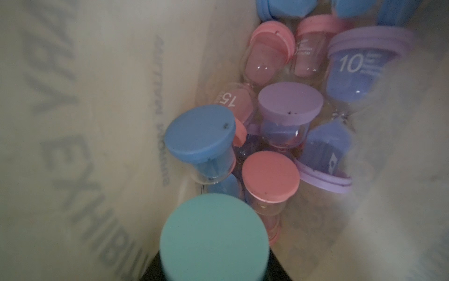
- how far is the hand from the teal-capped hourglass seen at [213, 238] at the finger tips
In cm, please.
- 3.5 centimeters.
